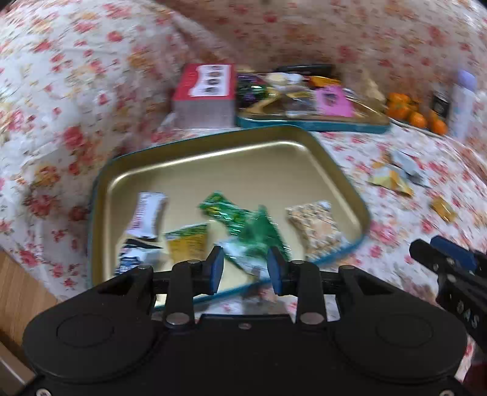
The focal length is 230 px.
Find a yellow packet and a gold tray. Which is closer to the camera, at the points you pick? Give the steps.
Yellow packet: at (187, 244), depth ~ 21.9 cm
Gold tray: at (189, 146), depth ~ 30.9 cm
Depths: 21.9 < 30.9
Closer to the camera: yellow packet
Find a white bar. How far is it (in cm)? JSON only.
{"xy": [148, 213], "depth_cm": 24.8}
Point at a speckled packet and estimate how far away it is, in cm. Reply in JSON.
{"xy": [317, 225], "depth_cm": 23.5}
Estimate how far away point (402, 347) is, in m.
0.039
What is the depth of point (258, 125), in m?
0.351
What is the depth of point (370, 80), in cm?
39.2
